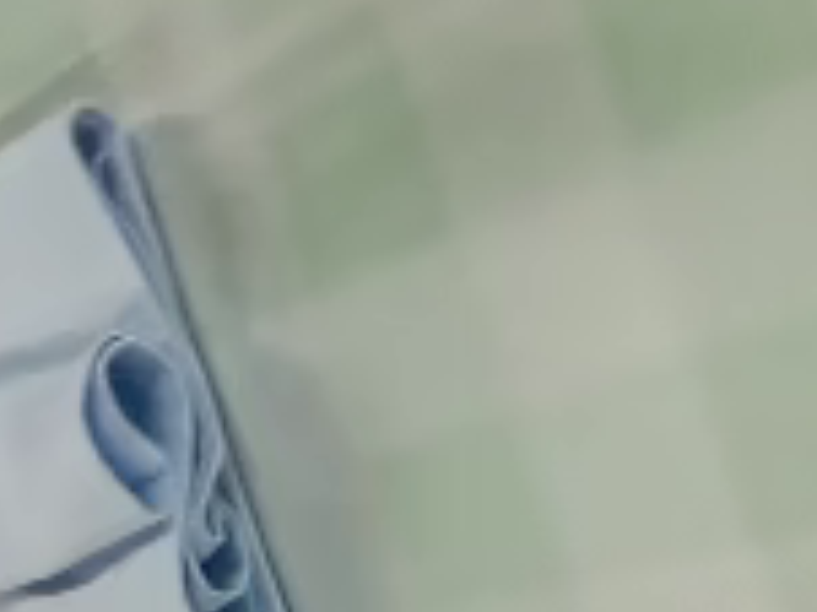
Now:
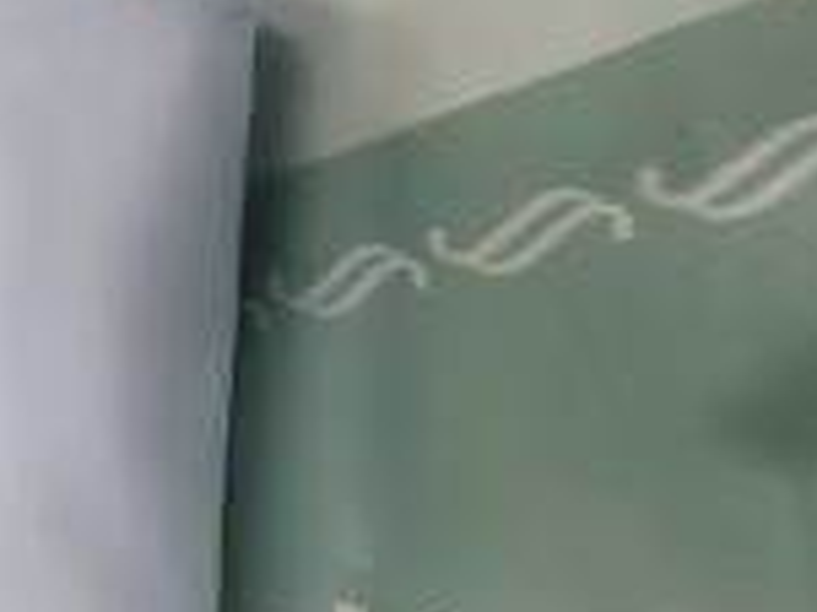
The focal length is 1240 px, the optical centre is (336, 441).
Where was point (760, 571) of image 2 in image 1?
out of view
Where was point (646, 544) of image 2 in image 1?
out of view
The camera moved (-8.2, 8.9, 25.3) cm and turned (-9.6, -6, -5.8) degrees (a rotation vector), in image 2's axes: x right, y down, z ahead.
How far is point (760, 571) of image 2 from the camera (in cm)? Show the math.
Match in image 1: out of view, so can't triangulate
Estimated depth ~ 17.0 cm
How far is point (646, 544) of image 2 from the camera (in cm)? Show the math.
Match in image 1: out of view, so can't triangulate
Estimated depth ~ 18.1 cm
